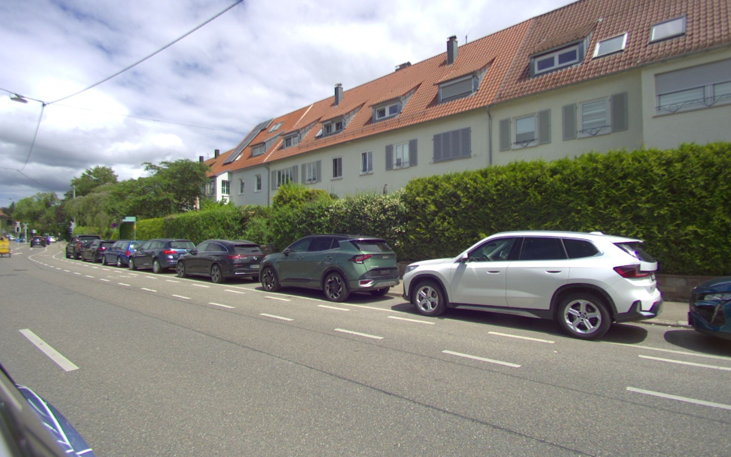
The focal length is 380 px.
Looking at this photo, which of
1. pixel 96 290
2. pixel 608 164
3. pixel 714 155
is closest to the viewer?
pixel 714 155

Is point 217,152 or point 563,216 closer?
point 563,216

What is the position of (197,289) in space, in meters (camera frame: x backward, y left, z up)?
(-11.14, 4.89, -1.73)

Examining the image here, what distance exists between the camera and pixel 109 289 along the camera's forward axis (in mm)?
11039

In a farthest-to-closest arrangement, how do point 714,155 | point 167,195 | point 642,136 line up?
point 167,195 → point 642,136 → point 714,155

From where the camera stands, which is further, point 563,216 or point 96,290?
point 96,290

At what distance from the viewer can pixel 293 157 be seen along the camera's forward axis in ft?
99.4

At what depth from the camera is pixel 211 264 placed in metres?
13.0

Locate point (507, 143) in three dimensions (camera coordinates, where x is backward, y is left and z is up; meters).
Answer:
(-18.69, -6.83, 4.00)

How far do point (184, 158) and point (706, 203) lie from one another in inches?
1271

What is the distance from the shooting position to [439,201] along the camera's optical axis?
38.8 ft

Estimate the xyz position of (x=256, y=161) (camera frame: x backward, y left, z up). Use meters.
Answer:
(-33.98, 9.70, 5.82)

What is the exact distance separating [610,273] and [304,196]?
12.3 meters

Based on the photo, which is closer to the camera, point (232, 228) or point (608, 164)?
point (608, 164)

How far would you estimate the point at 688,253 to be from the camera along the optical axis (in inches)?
323

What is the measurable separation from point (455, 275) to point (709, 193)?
5627mm

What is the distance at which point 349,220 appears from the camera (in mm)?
13734

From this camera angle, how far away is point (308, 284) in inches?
387

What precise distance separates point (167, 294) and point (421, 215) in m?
7.63

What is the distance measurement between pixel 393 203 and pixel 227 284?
5987 mm

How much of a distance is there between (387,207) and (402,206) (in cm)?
64

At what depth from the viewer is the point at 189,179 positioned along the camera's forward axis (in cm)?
3220

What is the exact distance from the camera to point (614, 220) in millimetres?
8942
